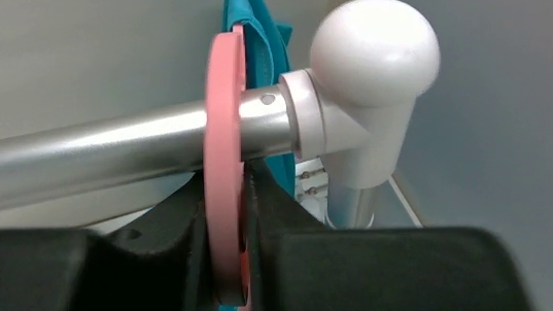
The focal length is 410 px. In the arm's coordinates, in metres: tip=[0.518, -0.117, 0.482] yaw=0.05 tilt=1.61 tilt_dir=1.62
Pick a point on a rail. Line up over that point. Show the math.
Rail: at (74, 159)
Where the gripper would land: (237, 157)
Error right in the picture ≈ -0.037 m
Error up in the picture ≈ -0.027 m
Picture right, in the arm's axes = (cos(yaw), sin(yaw)) = (cos(0.05), sin(0.05)) = (0.999, 0.050)
Picture up, in the arm's axes = (-sin(yaw), cos(yaw)) = (-0.050, 0.999)
Move = error right × picture right + error up × picture up = -0.037 × (0.999, 0.050) + (-0.027) × (-0.050, 0.999) = (-0.036, -0.029) m
Target = tip + move = (0.518, -0.117) + (-0.036, -0.029) = (0.482, -0.146) m
Distance to move = √((-0.036)² + (-0.029)²) = 0.046 m
Lined up before moving (within 0.02 m)? 0.046 ≥ 0.02, so no
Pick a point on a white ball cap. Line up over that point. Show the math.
White ball cap: at (373, 56)
Where the gripper would land: (237, 157)
Error right in the picture ≈ 0.035 m
Error up in the picture ≈ -0.023 m (measured parallel to the ground, though from here the point appears above the landing spot)
Picture right, in the arm's axes = (cos(yaw), sin(yaw)) = (cos(0.05), sin(0.05)) = (0.999, 0.050)
Picture up, in the arm's axes = (-sin(yaw), cos(yaw)) = (-0.050, 0.999)
Move = error right × picture right + error up × picture up = 0.035 × (0.999, 0.050) + (-0.023) × (-0.050, 0.999) = (0.036, -0.021) m
Target = tip + move = (0.518, -0.117) + (0.036, -0.021) = (0.554, -0.138) m
Distance to move = √(0.036² + (-0.021)²) = 0.042 m
Lined up before moving (within 0.02 m)? 0.042 ≥ 0.02, so no
